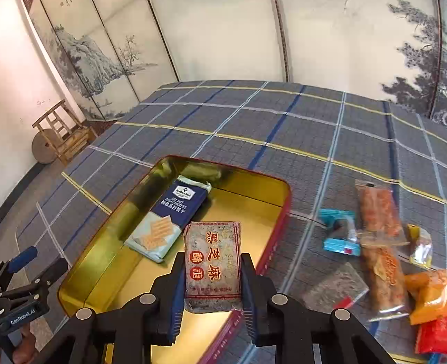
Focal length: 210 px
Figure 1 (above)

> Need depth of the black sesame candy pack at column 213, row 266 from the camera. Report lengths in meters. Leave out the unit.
0.099
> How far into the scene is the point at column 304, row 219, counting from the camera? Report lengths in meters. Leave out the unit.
0.228
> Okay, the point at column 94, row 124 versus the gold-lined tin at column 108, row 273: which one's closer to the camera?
gold-lined tin at column 108, row 273
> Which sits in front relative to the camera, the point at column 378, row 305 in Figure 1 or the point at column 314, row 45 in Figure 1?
point at column 378, row 305 in Figure 1
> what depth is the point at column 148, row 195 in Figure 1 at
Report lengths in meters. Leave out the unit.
0.276
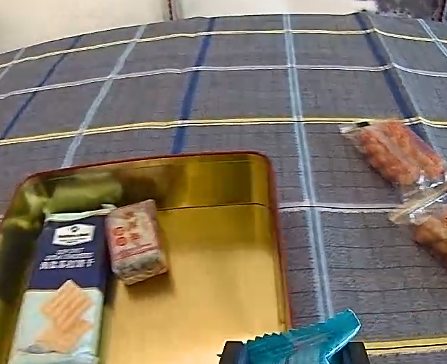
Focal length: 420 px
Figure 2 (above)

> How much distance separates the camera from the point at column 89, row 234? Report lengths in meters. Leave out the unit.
0.272
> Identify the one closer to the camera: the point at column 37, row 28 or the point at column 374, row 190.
point at column 374, row 190
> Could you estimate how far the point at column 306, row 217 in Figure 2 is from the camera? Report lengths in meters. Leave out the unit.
0.287
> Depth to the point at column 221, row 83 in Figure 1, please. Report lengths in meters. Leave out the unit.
0.581
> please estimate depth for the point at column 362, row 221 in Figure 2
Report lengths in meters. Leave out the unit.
0.280
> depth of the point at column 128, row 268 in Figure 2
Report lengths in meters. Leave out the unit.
0.246
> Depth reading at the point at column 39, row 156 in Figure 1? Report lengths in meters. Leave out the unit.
2.004
